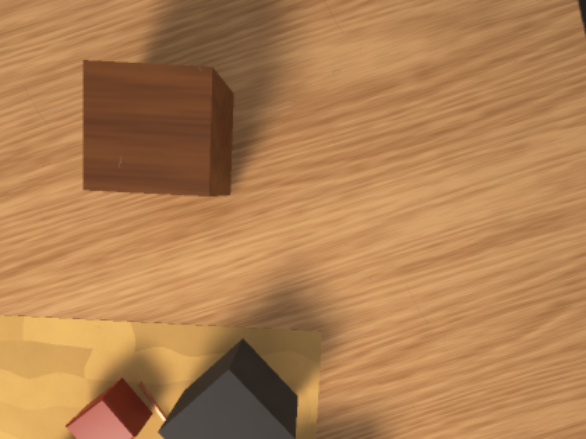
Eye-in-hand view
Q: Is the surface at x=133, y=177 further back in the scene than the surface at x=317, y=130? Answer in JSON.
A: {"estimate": false}
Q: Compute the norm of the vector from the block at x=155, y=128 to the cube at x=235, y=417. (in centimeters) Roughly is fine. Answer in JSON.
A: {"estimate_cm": 14}
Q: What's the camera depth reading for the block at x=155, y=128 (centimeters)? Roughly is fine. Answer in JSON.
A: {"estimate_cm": 21}
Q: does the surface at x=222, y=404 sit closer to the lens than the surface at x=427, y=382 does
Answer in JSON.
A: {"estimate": true}
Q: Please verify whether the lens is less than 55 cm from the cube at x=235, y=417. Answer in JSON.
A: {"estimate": true}
